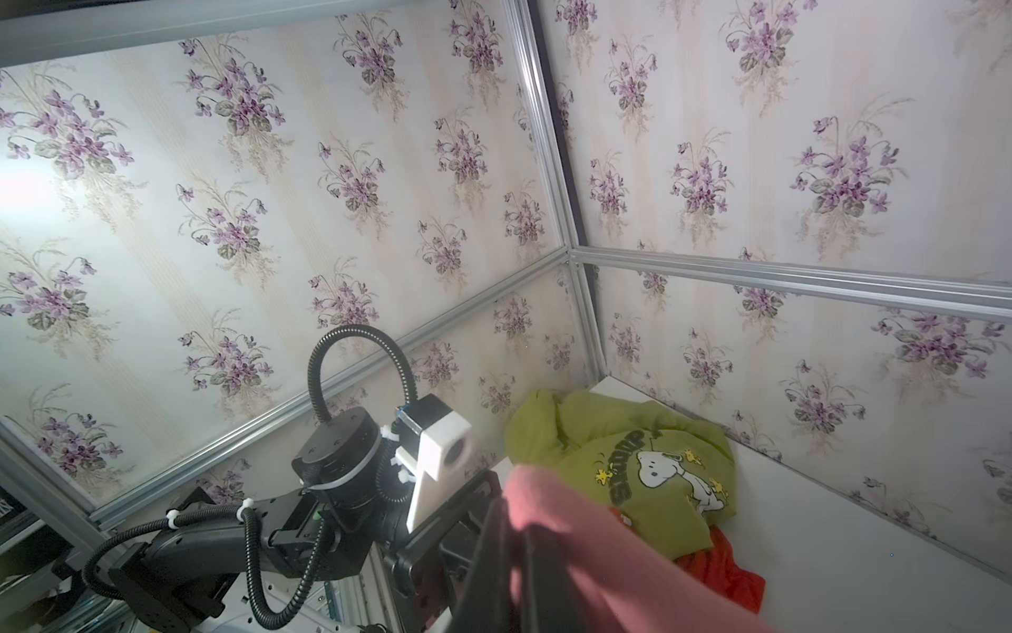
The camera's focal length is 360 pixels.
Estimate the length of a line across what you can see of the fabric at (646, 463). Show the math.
Actual size ≈ 48.5 cm
Edge pixels: (533, 393), (729, 515)
Size in pixels = √((729 − 533)² + (515 − 393)²) = 231 px
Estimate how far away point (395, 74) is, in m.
0.679
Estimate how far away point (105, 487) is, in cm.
57.8
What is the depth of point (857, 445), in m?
0.602
